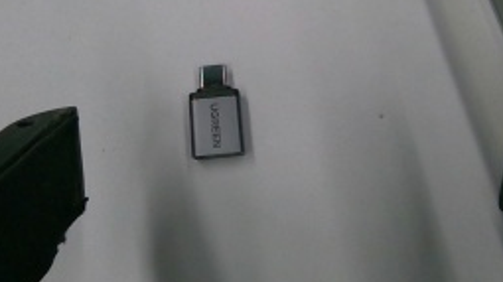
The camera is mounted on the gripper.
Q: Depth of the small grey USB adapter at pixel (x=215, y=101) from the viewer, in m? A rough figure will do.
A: Roughly 0.12m.
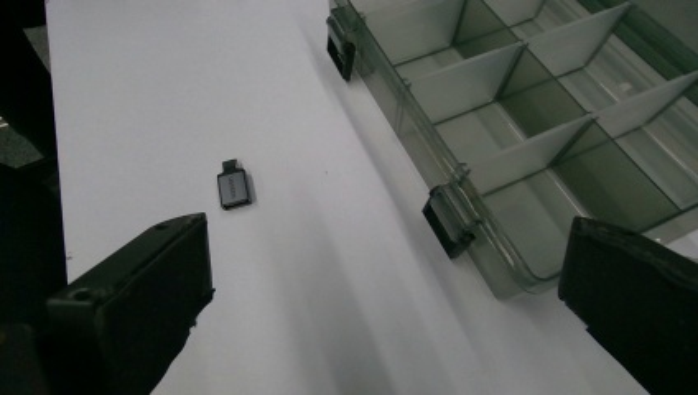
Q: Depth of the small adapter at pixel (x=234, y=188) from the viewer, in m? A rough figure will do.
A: Roughly 0.18m.
